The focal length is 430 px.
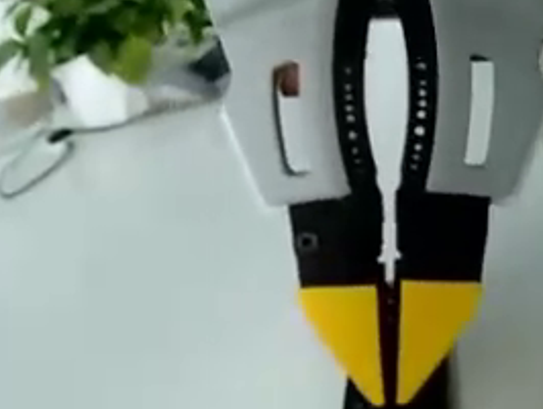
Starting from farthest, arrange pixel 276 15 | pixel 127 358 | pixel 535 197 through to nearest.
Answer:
pixel 535 197
pixel 127 358
pixel 276 15

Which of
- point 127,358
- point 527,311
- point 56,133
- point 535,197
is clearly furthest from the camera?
point 56,133

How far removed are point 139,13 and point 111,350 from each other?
1.595 feet

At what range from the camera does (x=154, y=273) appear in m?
0.260

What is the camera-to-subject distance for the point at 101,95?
0.617m

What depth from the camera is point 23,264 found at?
1.081 feet

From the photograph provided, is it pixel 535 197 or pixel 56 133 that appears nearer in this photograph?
pixel 535 197

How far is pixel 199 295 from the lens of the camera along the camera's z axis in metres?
0.230

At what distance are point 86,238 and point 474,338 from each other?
0.293m

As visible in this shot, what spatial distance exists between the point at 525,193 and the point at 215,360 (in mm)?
218

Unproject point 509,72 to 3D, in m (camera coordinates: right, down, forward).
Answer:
(0.052, -0.035, 0.089)

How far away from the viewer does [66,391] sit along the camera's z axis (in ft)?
0.628

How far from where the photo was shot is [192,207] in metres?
0.322

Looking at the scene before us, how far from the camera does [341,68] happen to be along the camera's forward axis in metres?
0.102

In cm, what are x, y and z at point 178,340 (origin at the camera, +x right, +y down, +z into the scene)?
(-4.7, 6.3, 20.3)

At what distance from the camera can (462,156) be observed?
0.097m

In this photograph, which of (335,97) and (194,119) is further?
(194,119)

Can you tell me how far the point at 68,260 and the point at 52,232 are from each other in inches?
2.97

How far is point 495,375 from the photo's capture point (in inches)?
5.60

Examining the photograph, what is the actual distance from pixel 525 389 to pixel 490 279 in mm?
68

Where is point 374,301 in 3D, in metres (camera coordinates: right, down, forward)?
(0.027, 0.026, 0.110)

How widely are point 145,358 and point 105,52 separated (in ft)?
1.594

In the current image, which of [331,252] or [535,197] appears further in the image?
[535,197]
